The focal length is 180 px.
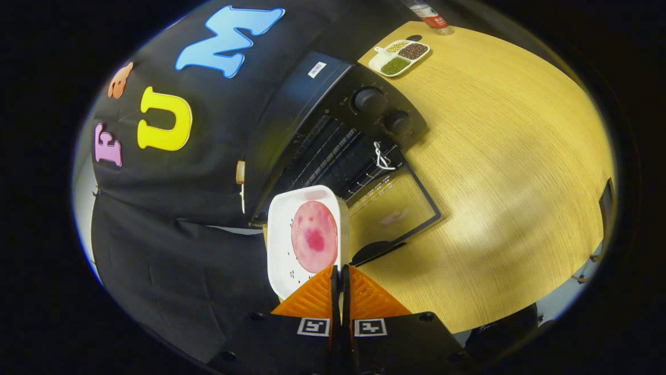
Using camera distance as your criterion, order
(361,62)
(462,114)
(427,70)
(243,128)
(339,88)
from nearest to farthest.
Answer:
(339,88) → (462,114) → (427,70) → (361,62) → (243,128)

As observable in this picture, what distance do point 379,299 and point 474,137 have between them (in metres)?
0.28

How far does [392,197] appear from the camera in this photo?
0.30 meters

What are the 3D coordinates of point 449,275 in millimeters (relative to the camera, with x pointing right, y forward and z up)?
(157, 183, -138)

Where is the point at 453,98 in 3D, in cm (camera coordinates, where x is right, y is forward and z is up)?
(21.4, 24.0, 18.9)

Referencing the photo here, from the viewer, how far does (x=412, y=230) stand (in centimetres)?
24.8

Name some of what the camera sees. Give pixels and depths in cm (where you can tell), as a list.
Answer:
- white square plate (285, 252)
- black toaster oven (318, 110): 18.5 cm
- wooden table (505, 172)
- plastic bottle (426, 11)
- white twisted tie (382, 155)
- wire rack (333, 150)

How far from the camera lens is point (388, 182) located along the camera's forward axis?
319 millimetres

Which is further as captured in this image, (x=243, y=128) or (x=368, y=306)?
(x=243, y=128)

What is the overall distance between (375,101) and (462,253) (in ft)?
0.81

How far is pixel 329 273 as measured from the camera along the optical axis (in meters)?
0.12

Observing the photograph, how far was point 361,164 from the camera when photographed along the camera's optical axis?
31.5 centimetres

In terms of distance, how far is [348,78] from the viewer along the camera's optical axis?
0.522 feet

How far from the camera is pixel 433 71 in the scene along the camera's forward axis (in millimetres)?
271

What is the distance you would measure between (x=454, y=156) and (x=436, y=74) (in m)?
0.23

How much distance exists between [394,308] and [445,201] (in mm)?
211

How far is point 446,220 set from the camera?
219 mm

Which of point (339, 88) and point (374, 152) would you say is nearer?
point (339, 88)
